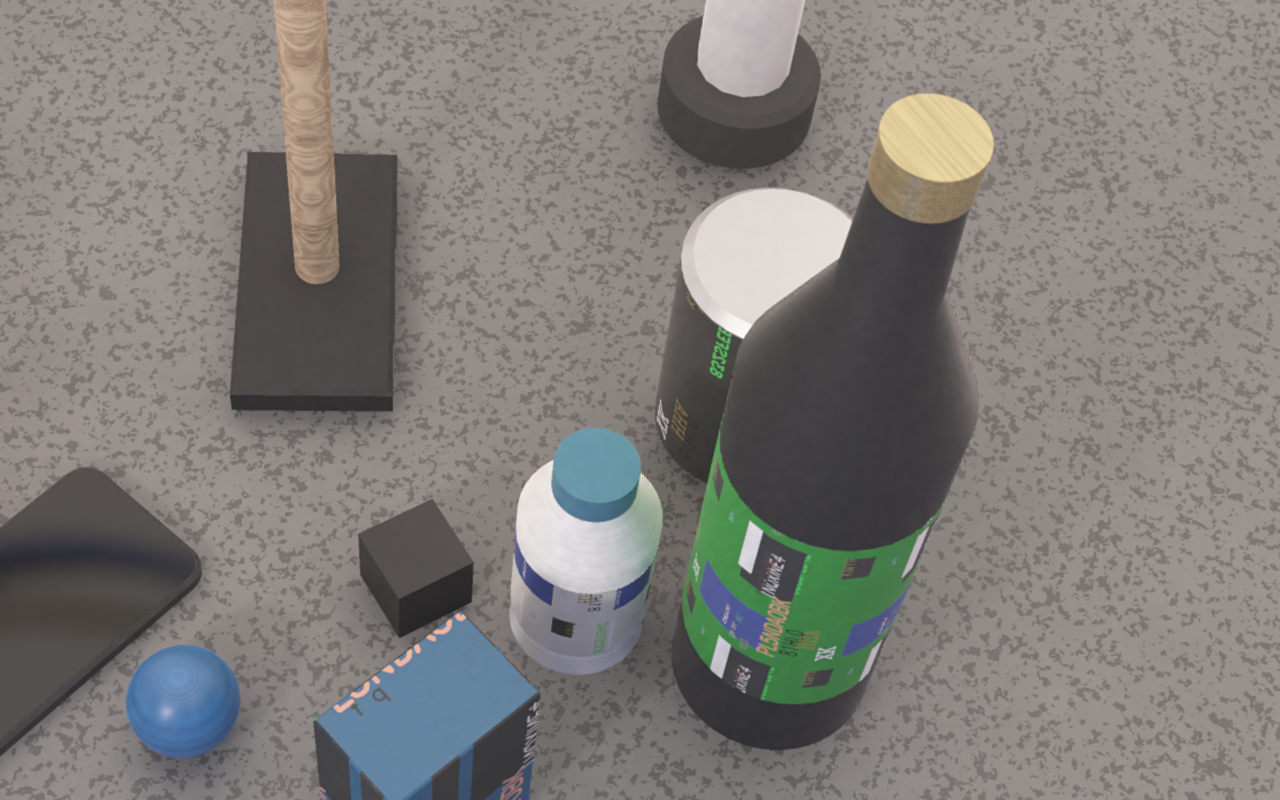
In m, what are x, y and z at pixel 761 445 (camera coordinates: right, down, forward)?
(0.036, 0.014, 0.610)

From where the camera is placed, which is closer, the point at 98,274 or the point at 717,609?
the point at 717,609

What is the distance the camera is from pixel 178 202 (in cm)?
87.4

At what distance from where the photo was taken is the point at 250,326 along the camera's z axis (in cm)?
82.3

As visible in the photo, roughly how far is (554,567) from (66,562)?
195 millimetres

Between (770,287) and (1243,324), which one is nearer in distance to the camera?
(770,287)

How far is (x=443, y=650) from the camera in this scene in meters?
0.663

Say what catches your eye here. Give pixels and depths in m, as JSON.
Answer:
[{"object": "ball", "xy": [183, 701], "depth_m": 0.706}, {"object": "cube", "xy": [415, 567], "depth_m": 0.750}]

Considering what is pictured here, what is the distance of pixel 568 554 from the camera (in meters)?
0.702

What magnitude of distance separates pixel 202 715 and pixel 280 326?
0.182 m

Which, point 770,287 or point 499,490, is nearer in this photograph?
point 770,287

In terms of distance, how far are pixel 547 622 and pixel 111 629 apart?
162 millimetres

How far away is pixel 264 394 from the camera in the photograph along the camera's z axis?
808 mm

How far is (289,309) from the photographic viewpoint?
0.830m

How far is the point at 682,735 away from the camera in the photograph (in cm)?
75.7

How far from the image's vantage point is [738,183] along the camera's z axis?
35.75 inches

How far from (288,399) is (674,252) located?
7.17 inches

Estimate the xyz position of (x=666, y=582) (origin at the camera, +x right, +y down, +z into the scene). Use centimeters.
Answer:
(1.0, 7.1, 79.2)
